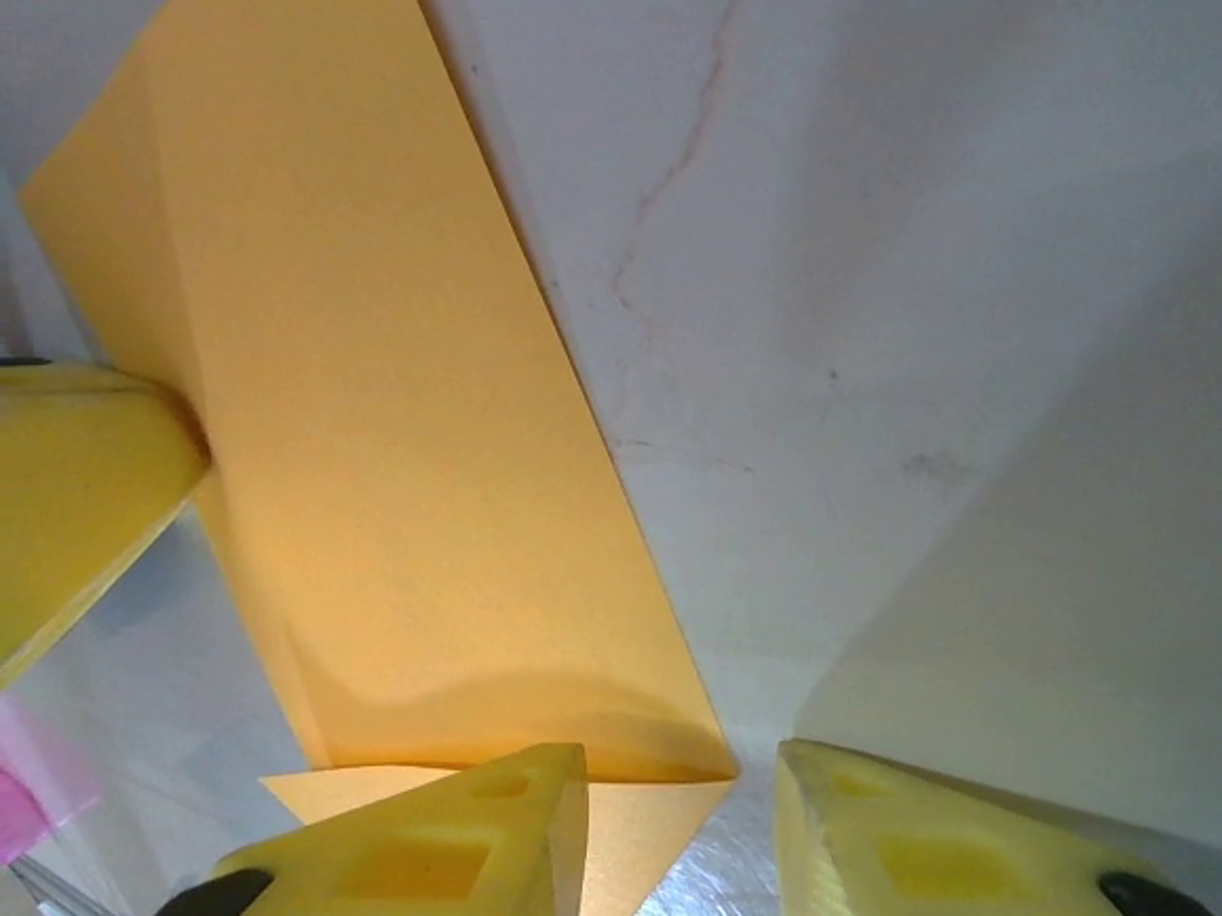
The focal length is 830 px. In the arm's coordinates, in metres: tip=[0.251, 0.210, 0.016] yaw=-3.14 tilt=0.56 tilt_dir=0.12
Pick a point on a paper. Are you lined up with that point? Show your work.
Paper: at (275, 224)
Where the gripper would land: (705, 755)
Gap right in the image ≈ -0.058 m
Gap up in the image ≈ 0.055 m
Image right, in the arm's axes = (cos(yaw), sin(yaw)) = (cos(-3.14), sin(-3.14)) = (-1.000, -0.002)
Image up, in the arm's axes = (-sin(yaw), cos(yaw)) = (0.002, -1.000)
Move = gap right * image right + gap up * image up = -0.058 * (-1.000, -0.002) + 0.055 * (0.002, -1.000) = (0.058, -0.055) m
Target = tip + move = (0.251, 0.210) + (0.058, -0.055) = (0.309, 0.155) m
Length of the move = sqrt(0.058^2 + (-0.055)^2) = 0.080 m
Lined up (within 0.02 m)? 0.080 >= 0.02, so no
